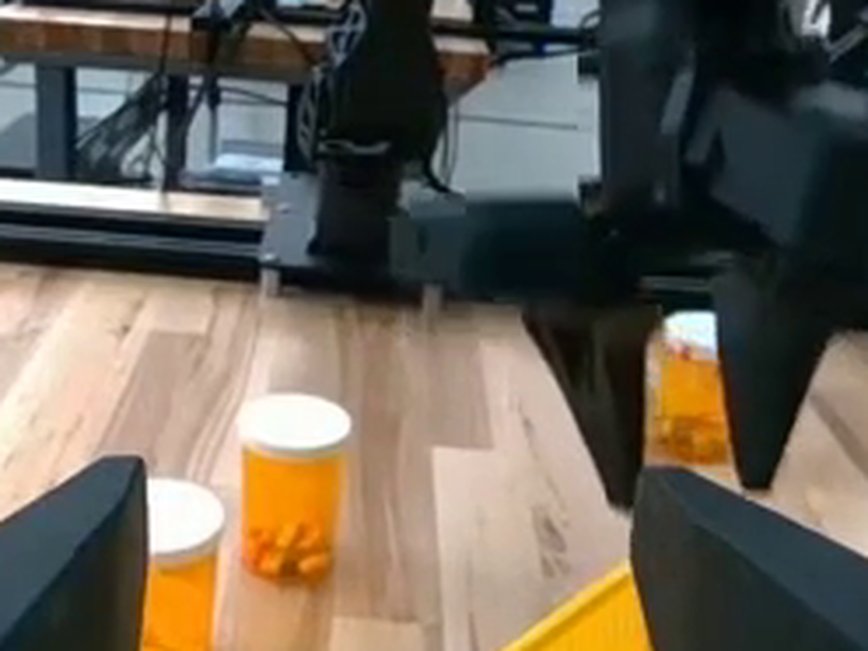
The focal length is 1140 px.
- the pill bottle at (292, 425) size along longest axis: 7.4 cm
- the pill bottle at (292, 425) grasp width: 3.9 cm
